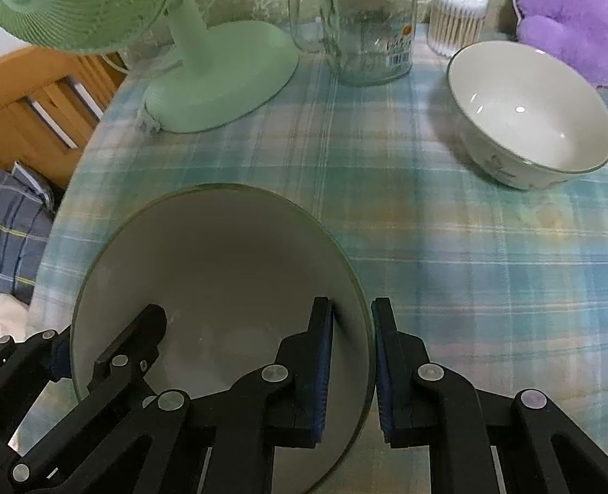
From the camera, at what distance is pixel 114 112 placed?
332mm

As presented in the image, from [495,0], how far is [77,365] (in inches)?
18.73

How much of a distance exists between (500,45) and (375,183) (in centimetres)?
14.7

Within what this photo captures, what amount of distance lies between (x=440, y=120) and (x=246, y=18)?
276 mm

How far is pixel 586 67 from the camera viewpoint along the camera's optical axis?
8.24 inches

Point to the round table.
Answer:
(488, 265)

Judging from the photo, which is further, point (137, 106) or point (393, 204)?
point (137, 106)

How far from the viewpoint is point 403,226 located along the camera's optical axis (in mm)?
217

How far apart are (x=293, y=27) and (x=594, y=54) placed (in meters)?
0.30

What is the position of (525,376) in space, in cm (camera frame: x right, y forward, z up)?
(13.3, 16.3, -8.4)

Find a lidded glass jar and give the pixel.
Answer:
(368, 10)

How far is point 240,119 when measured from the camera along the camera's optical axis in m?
0.28

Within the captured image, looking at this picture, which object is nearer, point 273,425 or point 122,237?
point 273,425

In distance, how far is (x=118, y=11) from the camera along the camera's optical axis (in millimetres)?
147

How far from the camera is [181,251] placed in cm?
15.2

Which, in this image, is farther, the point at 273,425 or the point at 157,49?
the point at 157,49

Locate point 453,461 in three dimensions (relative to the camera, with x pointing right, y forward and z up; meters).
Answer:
(0.026, 0.048, -0.041)

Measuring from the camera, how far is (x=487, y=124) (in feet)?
0.68

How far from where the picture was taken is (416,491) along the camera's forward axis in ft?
0.49
